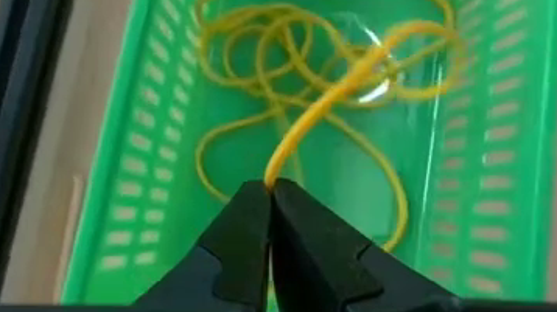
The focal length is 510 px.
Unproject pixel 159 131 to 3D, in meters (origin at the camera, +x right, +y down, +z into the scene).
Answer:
(-0.037, -0.008, 0.154)

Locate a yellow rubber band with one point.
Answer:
[311,112]

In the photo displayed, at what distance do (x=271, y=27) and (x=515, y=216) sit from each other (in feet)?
0.32

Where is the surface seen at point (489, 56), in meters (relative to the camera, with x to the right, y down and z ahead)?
(0.065, -0.031, 0.162)

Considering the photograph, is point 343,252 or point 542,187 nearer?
point 343,252

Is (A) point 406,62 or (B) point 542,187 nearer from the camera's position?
(B) point 542,187

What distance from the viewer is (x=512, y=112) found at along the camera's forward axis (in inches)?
5.68

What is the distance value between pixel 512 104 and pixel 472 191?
1.14 inches

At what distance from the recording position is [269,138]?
0.18 m

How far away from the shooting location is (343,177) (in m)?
0.18

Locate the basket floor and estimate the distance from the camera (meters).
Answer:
[344, 168], 0.182 meters

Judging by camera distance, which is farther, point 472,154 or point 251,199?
point 472,154

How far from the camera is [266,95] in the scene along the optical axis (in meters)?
0.18

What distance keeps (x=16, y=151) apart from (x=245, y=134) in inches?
3.24

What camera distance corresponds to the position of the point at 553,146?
130 mm

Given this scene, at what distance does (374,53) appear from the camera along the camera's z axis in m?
0.18

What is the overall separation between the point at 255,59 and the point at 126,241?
79mm

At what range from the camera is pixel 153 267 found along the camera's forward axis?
0.541 ft

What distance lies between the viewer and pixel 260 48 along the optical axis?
0.18 m
